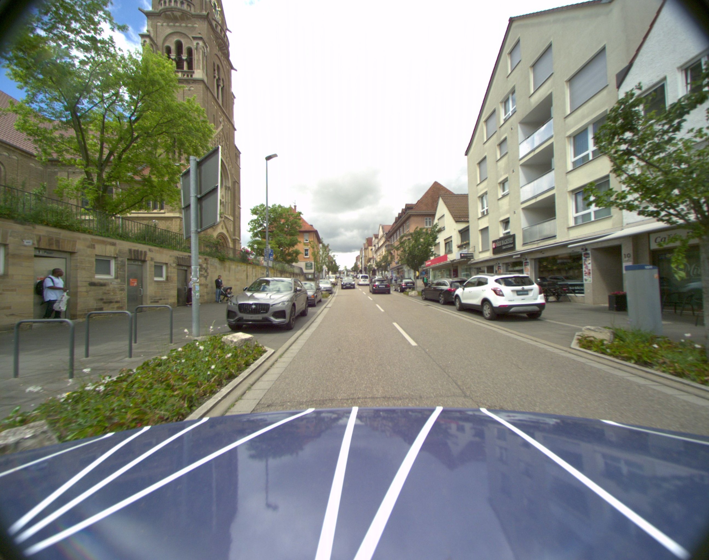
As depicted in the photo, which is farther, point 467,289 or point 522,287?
point 467,289

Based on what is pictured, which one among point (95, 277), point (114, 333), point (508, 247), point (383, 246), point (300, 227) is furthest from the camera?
point (383, 246)

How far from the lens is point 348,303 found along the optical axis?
16.8 m

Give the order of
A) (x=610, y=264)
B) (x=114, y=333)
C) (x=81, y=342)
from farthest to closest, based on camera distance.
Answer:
(x=610, y=264)
(x=114, y=333)
(x=81, y=342)

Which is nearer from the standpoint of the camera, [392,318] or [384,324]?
[384,324]

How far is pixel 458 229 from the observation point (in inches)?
950

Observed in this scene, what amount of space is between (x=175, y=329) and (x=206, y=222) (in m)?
4.28

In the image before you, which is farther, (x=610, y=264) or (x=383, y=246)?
(x=383, y=246)

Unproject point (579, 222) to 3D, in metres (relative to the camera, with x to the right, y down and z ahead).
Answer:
(10.93, -2.96, 12.18)

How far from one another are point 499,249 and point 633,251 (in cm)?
816

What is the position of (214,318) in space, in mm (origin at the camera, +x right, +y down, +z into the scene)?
(-5938, 1489, 10491)

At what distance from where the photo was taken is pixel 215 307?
1371 centimetres

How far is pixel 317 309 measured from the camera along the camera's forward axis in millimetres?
13889

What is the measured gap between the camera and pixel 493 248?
18421 millimetres

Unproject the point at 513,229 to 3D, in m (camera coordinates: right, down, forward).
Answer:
(10.25, -3.50, 16.26)

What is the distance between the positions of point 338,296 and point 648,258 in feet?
60.2

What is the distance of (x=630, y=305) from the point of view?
5836mm

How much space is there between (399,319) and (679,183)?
23.7 feet

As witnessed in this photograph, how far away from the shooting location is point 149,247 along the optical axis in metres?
11.5

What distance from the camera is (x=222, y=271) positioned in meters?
16.7

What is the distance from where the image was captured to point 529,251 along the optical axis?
14500 mm

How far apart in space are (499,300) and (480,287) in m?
1.48

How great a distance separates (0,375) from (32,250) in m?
5.50
